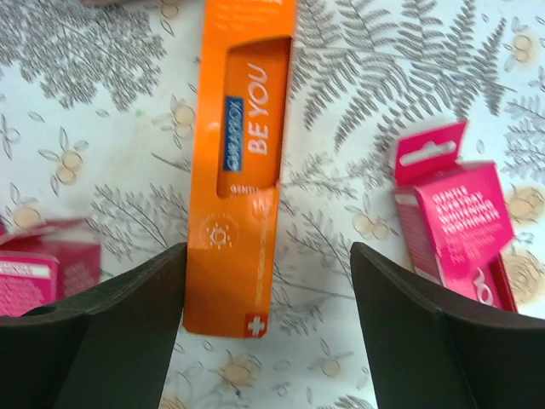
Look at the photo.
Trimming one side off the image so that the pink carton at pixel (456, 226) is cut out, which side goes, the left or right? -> right
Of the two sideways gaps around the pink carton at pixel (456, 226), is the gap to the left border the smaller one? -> no
